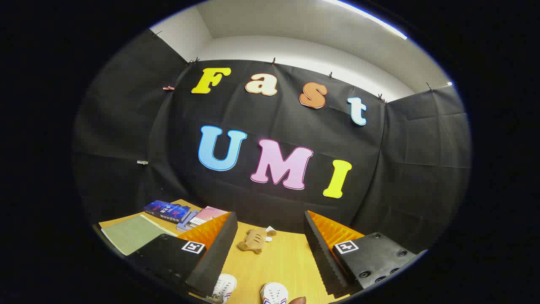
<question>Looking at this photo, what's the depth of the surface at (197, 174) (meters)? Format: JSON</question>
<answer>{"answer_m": 0.909}</answer>
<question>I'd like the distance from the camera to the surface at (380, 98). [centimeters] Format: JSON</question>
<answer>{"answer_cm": 100.4}</answer>
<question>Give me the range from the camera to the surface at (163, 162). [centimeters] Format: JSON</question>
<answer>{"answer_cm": 91.8}</answer>
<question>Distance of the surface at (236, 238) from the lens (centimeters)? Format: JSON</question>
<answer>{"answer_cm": 58.4}</answer>
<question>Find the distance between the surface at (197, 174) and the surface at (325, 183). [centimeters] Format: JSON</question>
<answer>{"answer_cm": 92.4}</answer>
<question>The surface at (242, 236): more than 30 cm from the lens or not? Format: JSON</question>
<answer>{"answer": true}</answer>
